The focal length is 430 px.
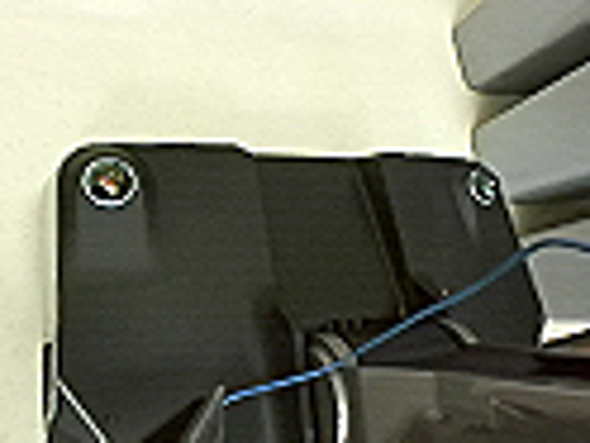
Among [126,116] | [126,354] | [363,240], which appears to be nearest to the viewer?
[126,354]

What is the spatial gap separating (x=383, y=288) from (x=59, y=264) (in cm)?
38.9

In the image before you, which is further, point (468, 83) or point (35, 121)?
point (468, 83)

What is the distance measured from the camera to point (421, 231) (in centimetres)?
60.5

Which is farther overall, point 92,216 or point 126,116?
point 126,116

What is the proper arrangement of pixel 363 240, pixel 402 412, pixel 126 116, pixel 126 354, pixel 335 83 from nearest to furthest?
pixel 402 412
pixel 126 354
pixel 363 240
pixel 126 116
pixel 335 83

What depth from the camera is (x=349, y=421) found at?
1.268 ft

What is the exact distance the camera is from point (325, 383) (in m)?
0.401

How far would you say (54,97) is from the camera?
72.8cm

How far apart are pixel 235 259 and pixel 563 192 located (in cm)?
81.2

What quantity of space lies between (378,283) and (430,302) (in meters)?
0.070

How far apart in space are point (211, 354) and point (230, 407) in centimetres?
5.4

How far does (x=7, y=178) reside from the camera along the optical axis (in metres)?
0.673

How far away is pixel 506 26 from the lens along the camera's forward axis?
1.056 meters

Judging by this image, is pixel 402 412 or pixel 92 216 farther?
pixel 92 216

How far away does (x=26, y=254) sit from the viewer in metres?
0.663

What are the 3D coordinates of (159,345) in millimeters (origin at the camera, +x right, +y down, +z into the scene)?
(-135, 124, 426)

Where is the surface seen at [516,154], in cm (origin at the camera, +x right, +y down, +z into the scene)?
(49.6, -15.0, 98.9)

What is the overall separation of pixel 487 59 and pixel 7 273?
1.134m

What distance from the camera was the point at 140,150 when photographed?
483 millimetres

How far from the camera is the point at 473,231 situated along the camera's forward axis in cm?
65.0

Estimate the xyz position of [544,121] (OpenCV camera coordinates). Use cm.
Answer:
(52.5, -21.0, 92.8)

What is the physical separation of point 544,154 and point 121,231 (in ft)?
2.874
